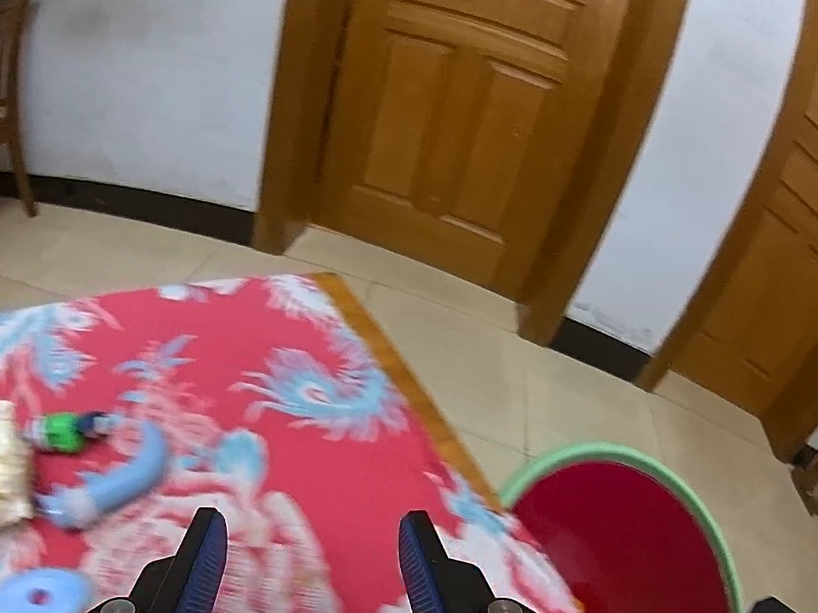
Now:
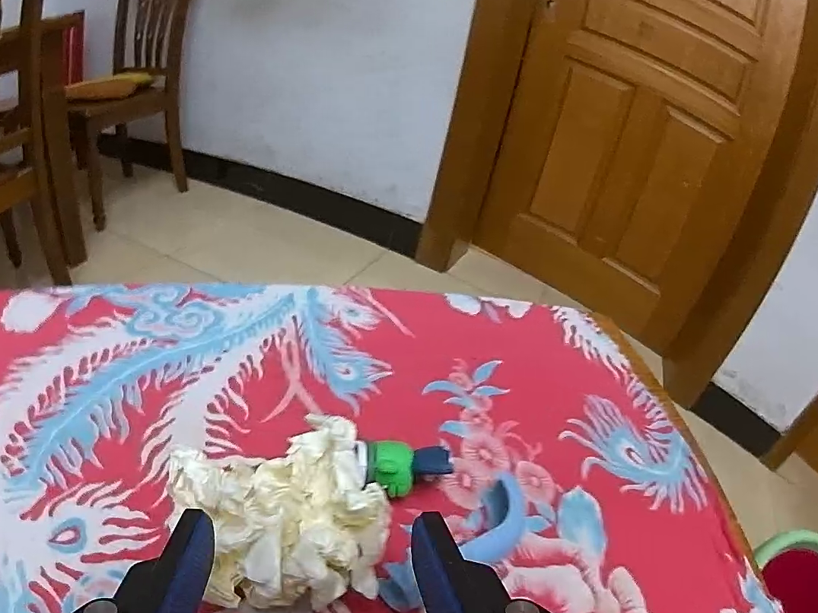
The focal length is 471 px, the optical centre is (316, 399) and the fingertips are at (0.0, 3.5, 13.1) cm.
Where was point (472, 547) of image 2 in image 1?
[101, 483]
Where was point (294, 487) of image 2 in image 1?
out of view
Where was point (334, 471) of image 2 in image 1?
out of view
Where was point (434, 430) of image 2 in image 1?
[113, 400]
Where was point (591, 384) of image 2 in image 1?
[284, 338]
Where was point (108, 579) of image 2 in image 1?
out of view
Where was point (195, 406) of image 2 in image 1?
out of view
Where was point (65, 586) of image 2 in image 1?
out of view
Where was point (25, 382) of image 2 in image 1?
out of view
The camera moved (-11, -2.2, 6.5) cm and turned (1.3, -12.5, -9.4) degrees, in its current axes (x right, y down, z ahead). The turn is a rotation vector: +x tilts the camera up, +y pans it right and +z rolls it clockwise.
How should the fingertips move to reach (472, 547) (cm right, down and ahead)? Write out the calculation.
In image 1: (101, 483)
Lens distortion: too large to triangulate
Depth ≈ 15.0 cm
Right of the camera ≈ 5.4 cm
Down from the camera ≈ 5.1 cm
From the fingertips = (right, down, depth) - fingertips = (5.4, 5.1, 15.0) - (0.0, 3.5, 13.1) = (5.4, 1.6, 1.9) cm
Would closing now pinch that exact spot? no
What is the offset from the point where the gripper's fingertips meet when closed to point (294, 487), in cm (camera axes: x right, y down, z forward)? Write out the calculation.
In image 1: out of view, so can't triangulate
Depth ≈ 13.6 cm
Right of the camera = (x - centre x) · depth / focal length = (294 - 316) · 13.6 / 471 = -0.6 cm
Down from the camera = (y - centre y) · depth / focal length = (487 - 399) · 13.6 / 471 = 2.5 cm
From the fingertips = (right, down, depth) - fingertips = (-0.6, 2.5, 13.6) - (0.0, 3.5, 13.1) = (-0.6, -1.0, 0.5) cm
Would closing now pinch that exact spot? maybe
